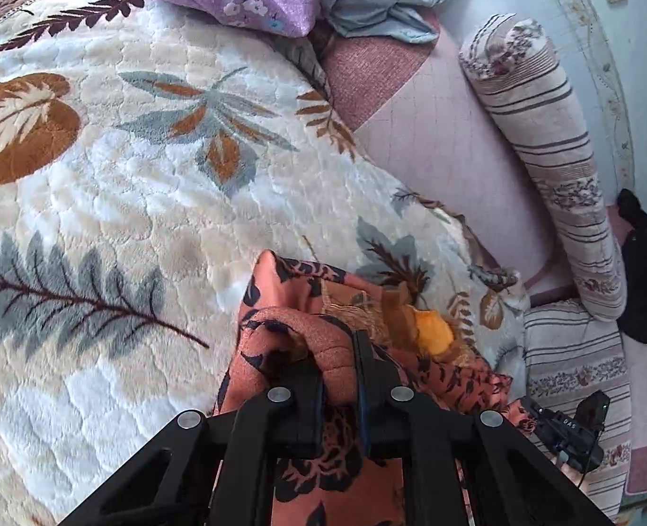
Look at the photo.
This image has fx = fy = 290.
The range from the camera to the striped bolster pillow at (549, 149) is 30.3cm.
The leaf-patterned blanket at (103, 187) lies at roughly 14.3cm from the camera.
Straight-line distance, the striped bolster pillow at (549, 149) to the pink mattress at (435, 117): 17.9cm.
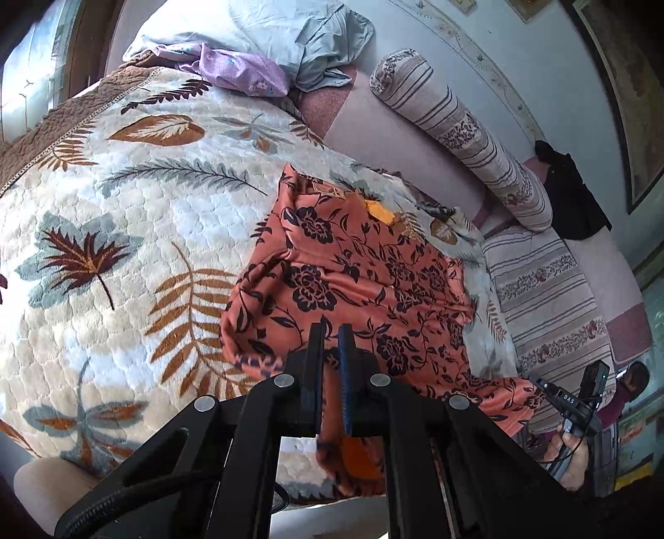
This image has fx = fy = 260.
The range from the camera to the orange floral garment at (353, 282) is 35.9cm.
Pixel (263, 98) lies at roughly 49.7cm from the camera.
Straight-line distance, the orange floral garment at (353, 282) to pixel (311, 265): 6.7cm.
